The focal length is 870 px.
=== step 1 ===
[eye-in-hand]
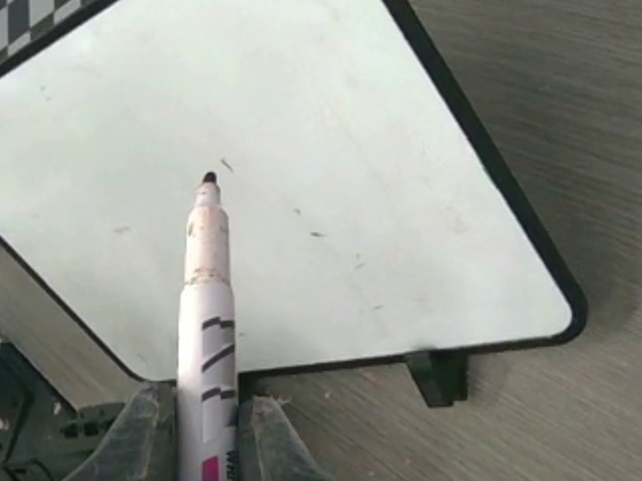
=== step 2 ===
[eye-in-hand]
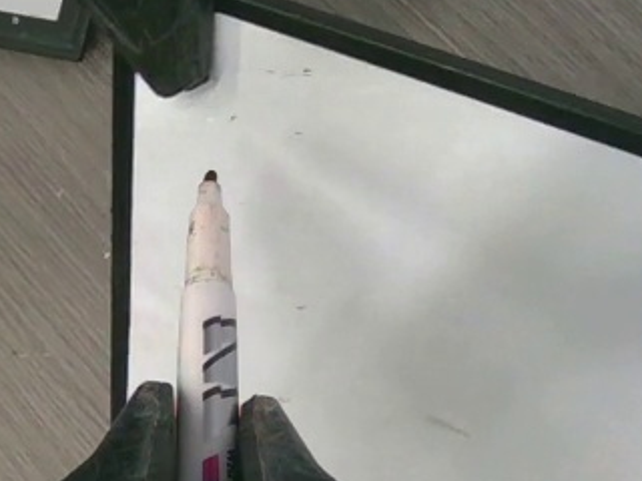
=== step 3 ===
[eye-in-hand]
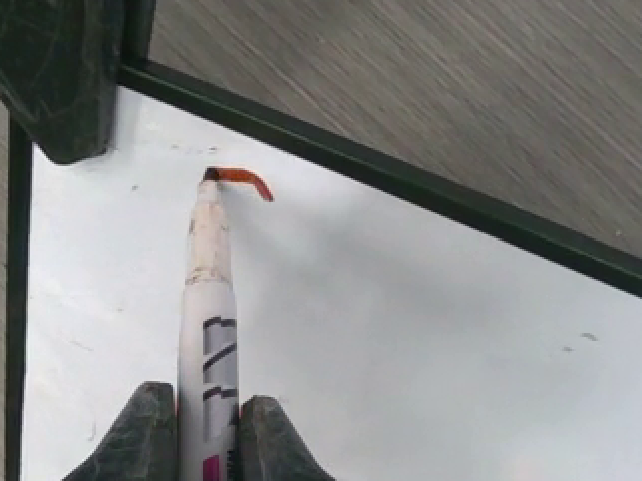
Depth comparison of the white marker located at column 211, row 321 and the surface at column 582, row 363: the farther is the surface at column 582, row 363.
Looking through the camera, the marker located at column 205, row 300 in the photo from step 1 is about 147 mm away.
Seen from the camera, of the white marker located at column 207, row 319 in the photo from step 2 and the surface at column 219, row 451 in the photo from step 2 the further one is the white marker located at column 207, row 319 in the photo from step 2.
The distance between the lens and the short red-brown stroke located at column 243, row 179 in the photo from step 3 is 177 mm.
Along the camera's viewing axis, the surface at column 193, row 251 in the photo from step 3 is 159 mm out.
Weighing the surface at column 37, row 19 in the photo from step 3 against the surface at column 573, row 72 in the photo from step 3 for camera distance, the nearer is the surface at column 37, row 19 in the photo from step 3.
